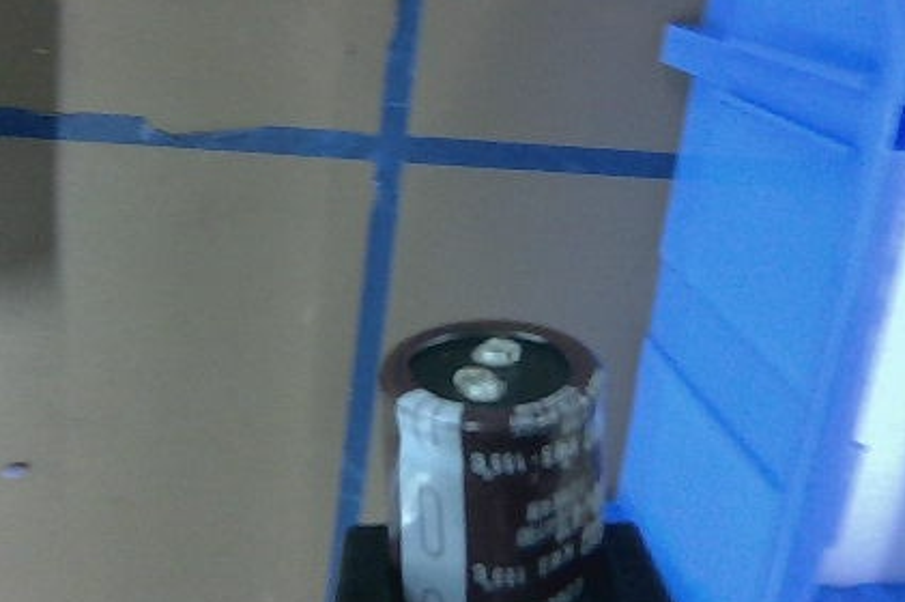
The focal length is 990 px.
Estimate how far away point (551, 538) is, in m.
0.134
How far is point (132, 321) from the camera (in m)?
0.346
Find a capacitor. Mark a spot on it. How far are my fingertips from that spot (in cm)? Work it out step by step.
Where the fingertips would meet: at (490, 584), depth ≈ 16.0 cm
Capacitor: at (493, 400), depth ≈ 13.4 cm
Ahead = object depth − fingertip depth = 13.4 − 16.0 = -2.6 cm
Right of the fingertips ≈ -0.1 cm
Down from the fingertips ≈ -3.4 cm
Distance = √(ahead² + right² + down²) = √((-2.6)² + (-0.1)² + (-3.4)²) = 4.3 cm
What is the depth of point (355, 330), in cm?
35.9
